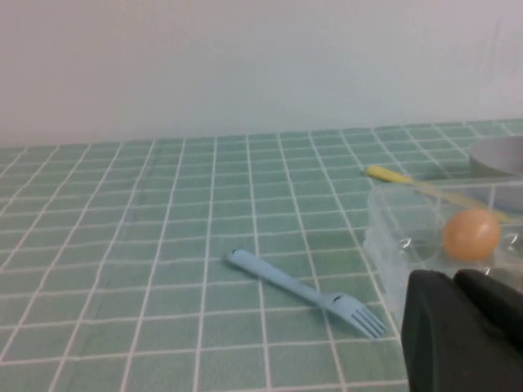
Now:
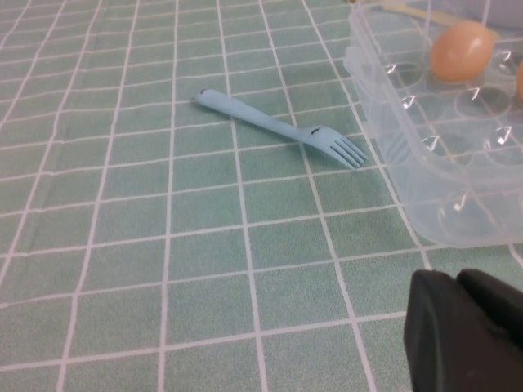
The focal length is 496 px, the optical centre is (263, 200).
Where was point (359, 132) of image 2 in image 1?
[378, 301]
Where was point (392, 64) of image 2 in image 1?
[408, 239]
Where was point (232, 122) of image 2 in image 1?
[259, 281]
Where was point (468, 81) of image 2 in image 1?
[479, 261]
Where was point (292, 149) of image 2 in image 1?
[315, 313]
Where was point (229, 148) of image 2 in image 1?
[256, 307]
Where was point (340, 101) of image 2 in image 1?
[360, 269]
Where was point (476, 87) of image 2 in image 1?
[487, 267]
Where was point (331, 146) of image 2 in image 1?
[352, 315]
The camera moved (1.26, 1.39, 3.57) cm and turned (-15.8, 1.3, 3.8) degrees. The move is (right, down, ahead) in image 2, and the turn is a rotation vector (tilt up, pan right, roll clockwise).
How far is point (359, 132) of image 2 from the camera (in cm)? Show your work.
Match in image 1: (378, 301)
Lens distortion: small
With the camera's turn undone = (378, 301) rotated by (15.8, -1.3, -3.8) degrees = (366, 155)
Shift in y = 155 - 132 = 23 px
Pixels from centre = 155 - 200 = -45 px
Depth = (focal length × move down - pixels from centre × move ahead) / shift = (496 × 1.39 - (-45) × 3.57) / 23 = (689.44 - (-160.65)) / 23 = 850.09 / 23 = 37.0 cm
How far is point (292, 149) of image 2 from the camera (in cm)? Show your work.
Match in image 1: (315, 313)
Lens distortion: small
With the camera's turn undone = (315, 313) rotated by (15.8, -1.3, -3.8) degrees = (305, 171)
Shift in y = 171 - 149 = 22 px
Pixels from centre = 171 - 200 = -29 px
Depth = (focal length × move down - pixels from centre × move ahead) / shift = (496 × 1.39 - (-29) × 3.57) / 22 = (689.44 - (-103.53)) / 22 = 792.97 / 22 = 36.0 cm
